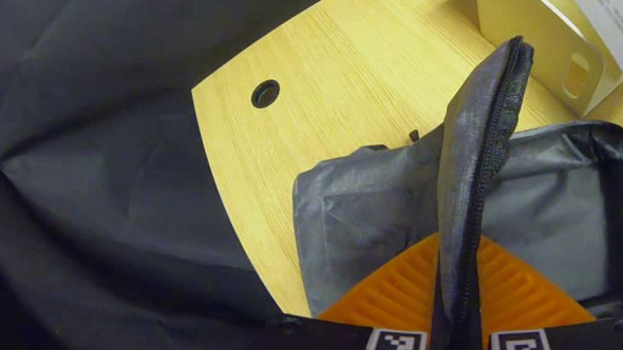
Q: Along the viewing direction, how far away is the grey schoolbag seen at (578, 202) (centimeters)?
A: roughly 28.7 cm
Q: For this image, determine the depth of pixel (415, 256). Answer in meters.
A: roughly 0.123 m
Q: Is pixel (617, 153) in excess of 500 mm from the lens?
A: nope
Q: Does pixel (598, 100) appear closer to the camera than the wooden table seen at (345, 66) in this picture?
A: yep
